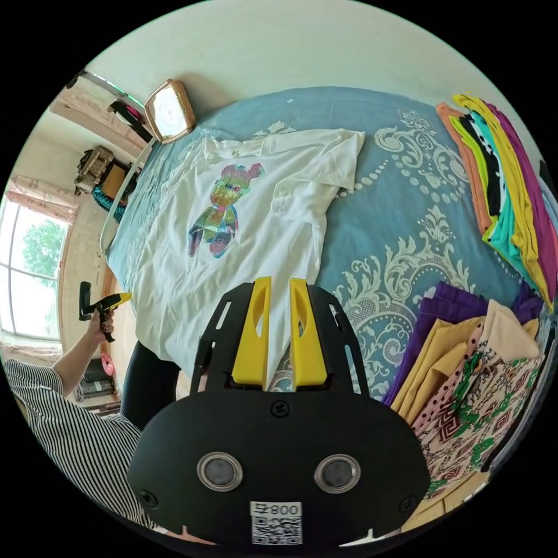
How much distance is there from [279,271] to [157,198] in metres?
0.66

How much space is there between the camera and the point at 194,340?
0.30 meters

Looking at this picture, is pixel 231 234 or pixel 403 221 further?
pixel 231 234

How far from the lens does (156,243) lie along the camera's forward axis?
0.42 m

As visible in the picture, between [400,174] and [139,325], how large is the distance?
74.8 centimetres

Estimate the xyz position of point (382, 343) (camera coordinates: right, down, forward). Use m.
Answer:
(0.143, 0.083, 0.196)

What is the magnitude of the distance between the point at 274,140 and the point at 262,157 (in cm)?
6.3

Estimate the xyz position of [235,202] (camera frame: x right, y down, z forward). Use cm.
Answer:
(-9.9, -17.8, 32.1)

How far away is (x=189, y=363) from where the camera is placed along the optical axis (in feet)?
0.98

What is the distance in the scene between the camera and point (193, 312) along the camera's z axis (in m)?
0.32

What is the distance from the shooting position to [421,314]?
0.16m

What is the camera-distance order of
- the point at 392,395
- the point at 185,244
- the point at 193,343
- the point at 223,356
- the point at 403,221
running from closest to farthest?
1. the point at 223,356
2. the point at 392,395
3. the point at 403,221
4. the point at 193,343
5. the point at 185,244

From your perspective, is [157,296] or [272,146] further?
[157,296]

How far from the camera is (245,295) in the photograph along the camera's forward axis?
9.7 centimetres

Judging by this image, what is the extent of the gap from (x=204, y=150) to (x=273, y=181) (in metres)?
0.38

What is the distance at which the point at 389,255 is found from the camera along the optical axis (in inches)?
8.11

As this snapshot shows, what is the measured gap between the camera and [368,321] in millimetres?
207

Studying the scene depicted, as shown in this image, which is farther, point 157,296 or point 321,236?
point 157,296

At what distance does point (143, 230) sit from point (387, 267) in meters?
0.80

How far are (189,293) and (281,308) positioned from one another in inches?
8.59

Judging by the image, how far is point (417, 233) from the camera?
0.629 ft

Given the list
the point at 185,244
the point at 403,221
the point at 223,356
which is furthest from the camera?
the point at 185,244

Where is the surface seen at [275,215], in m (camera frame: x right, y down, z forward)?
(-0.009, -0.125, 0.278)
